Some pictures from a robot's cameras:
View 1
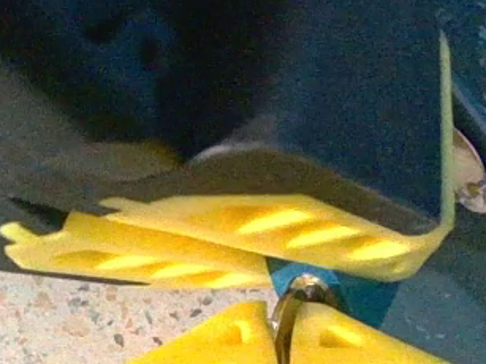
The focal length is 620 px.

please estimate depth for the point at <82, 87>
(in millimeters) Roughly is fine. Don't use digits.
Forty-two millimetres
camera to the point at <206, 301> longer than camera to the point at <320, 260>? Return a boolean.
True
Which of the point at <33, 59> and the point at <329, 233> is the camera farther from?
The point at <329, 233>
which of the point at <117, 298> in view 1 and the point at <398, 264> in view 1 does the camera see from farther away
The point at <117, 298> in view 1
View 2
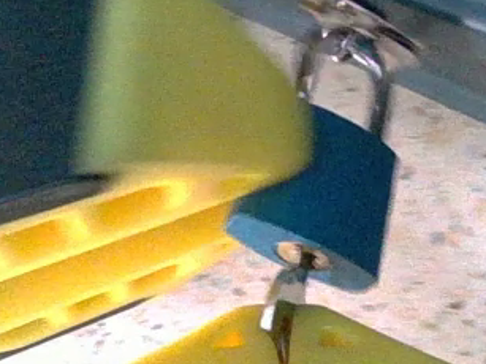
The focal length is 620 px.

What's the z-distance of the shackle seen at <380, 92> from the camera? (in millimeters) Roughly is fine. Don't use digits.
One hundred six millimetres
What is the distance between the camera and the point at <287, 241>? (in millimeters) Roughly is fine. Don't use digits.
Ninety-one millimetres
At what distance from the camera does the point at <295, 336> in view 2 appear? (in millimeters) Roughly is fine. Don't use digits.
Eighty-two millimetres
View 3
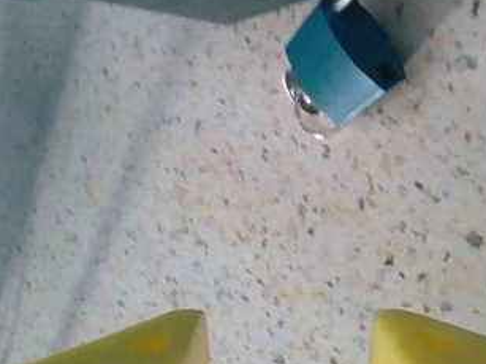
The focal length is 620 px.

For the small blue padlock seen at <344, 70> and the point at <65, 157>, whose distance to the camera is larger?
The point at <65, 157>
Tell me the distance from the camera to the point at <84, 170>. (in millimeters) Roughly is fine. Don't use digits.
Two hundred seventy-four millimetres
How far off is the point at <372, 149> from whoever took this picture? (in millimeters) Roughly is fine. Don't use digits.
One hundred forty-seven millimetres
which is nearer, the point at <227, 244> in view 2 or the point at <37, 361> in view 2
The point at <227, 244> in view 2
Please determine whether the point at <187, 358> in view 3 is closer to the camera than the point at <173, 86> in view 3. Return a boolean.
True
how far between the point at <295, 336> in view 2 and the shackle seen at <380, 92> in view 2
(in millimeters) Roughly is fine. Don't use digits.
Forty-six millimetres
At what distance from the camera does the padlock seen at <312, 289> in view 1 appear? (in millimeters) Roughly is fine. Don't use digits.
Ninety-five millimetres
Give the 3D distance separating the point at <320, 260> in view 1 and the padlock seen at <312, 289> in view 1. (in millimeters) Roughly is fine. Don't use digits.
Thirteen millimetres
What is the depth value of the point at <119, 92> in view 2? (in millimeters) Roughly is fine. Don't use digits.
Sixty-nine millimetres
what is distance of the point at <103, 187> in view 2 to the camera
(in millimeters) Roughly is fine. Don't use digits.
Seventy millimetres
